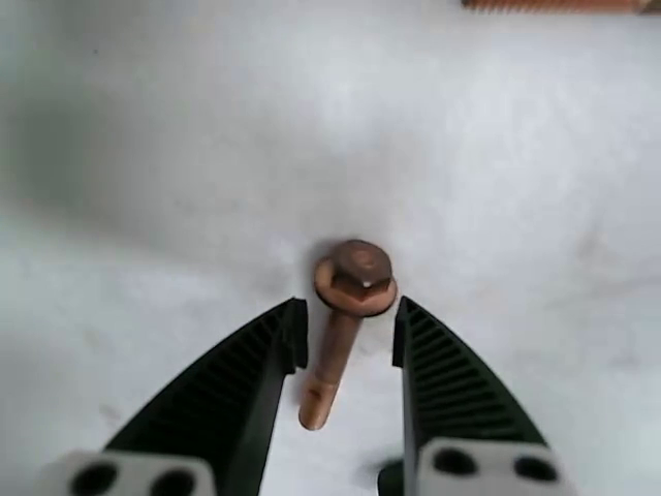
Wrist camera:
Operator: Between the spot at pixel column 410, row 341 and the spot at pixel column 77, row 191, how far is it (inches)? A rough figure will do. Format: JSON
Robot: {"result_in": 4}
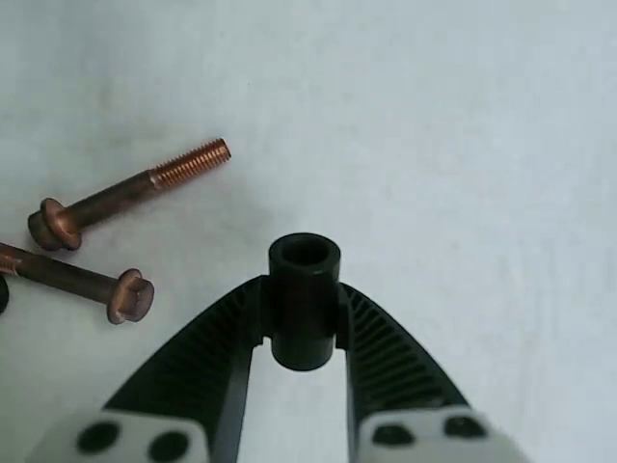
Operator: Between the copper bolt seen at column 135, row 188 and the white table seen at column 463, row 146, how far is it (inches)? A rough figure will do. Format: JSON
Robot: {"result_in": 5}
